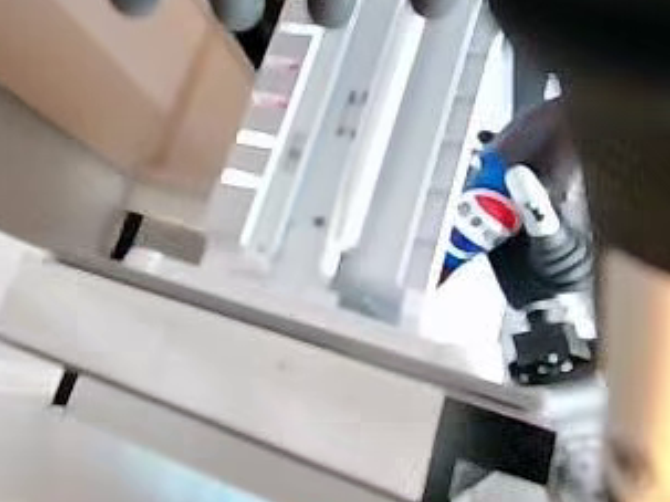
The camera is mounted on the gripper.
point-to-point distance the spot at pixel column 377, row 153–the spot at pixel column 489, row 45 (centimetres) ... 8
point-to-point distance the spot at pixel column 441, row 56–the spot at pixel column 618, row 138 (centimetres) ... 32
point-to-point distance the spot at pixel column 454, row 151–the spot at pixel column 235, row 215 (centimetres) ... 12
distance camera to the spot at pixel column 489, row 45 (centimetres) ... 36
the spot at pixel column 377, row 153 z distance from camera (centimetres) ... 36
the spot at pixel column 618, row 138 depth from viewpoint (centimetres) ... 7
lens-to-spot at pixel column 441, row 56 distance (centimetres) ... 38
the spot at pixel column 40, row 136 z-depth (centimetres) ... 117
